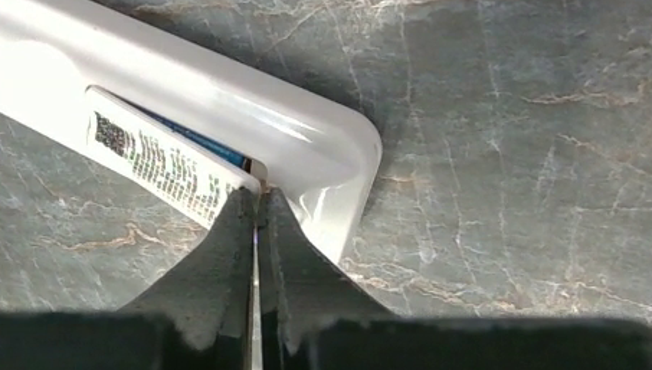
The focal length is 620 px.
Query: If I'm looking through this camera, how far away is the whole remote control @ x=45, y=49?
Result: 16.0 cm.
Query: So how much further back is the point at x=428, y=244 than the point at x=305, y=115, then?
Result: 2.4 cm.
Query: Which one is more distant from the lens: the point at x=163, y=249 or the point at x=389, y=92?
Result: The point at x=163, y=249.
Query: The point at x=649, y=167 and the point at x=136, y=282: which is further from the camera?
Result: The point at x=136, y=282.
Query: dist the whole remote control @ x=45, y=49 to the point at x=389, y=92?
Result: 9.3 cm.
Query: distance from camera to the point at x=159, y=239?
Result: 22.4 cm.
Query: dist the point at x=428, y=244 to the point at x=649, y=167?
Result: 5.8 cm.
